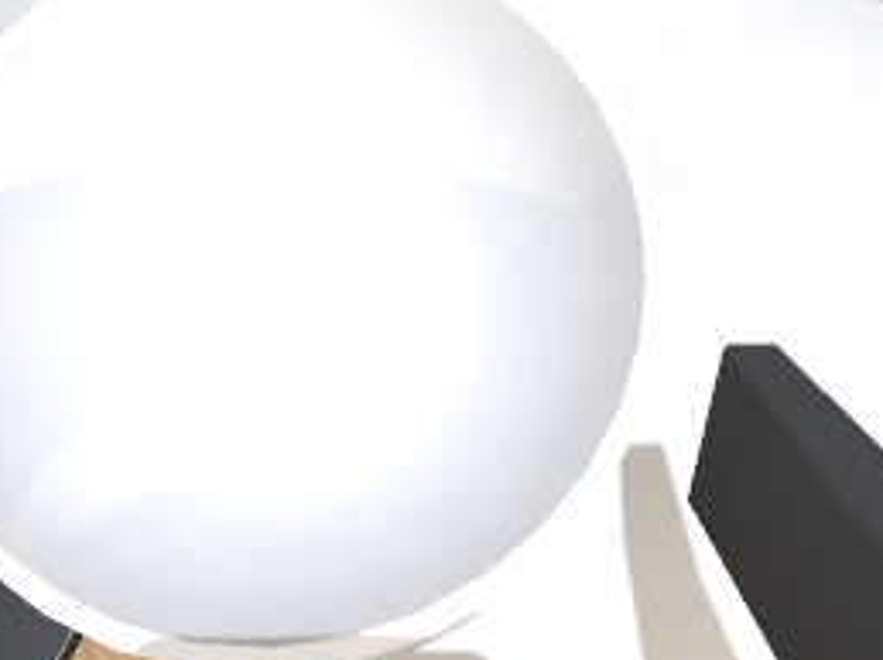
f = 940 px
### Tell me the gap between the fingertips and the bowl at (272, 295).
1.9 in

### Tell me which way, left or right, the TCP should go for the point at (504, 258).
Right

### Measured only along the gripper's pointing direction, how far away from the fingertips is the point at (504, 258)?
1.8 in

